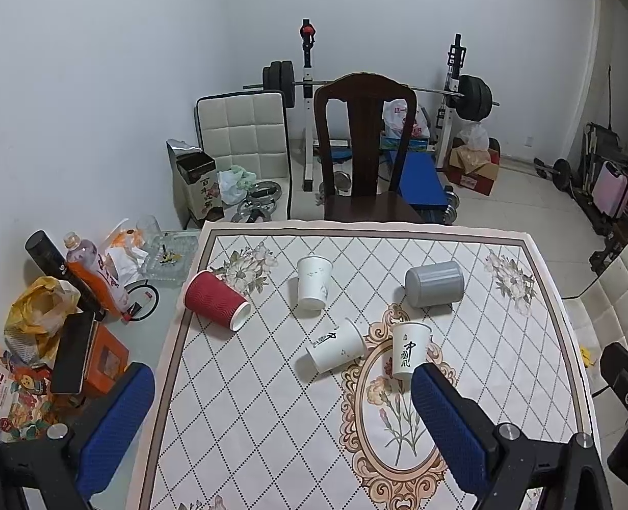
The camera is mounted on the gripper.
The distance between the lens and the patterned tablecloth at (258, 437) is 43.4 centimetres.
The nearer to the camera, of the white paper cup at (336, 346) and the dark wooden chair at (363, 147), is the white paper cup.
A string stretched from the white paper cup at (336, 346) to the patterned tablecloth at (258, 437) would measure 19.7 centimetres.
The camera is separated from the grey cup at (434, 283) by 55.6 centimetres.
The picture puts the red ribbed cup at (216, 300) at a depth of 53.7 centimetres.
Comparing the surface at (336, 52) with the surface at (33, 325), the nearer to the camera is the surface at (33, 325).
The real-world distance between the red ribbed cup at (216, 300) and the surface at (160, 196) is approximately 66.6 centimetres.
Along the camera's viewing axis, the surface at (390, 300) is 61.7 centimetres out.
